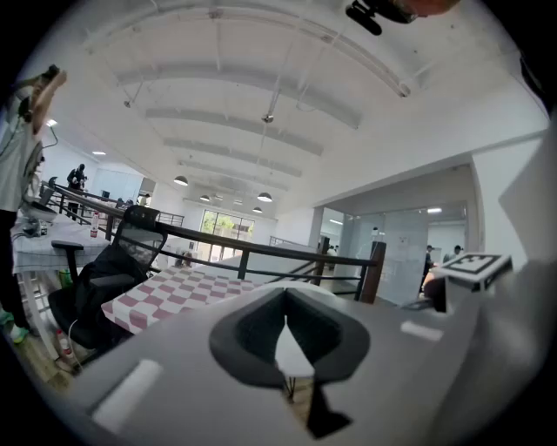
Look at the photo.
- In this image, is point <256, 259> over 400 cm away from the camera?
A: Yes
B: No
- B
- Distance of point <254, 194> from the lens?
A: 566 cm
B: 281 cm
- A
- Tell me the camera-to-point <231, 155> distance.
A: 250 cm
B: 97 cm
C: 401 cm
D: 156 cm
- C
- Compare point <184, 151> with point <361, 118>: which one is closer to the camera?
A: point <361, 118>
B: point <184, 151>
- A
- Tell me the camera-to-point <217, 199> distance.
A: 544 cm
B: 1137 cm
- A
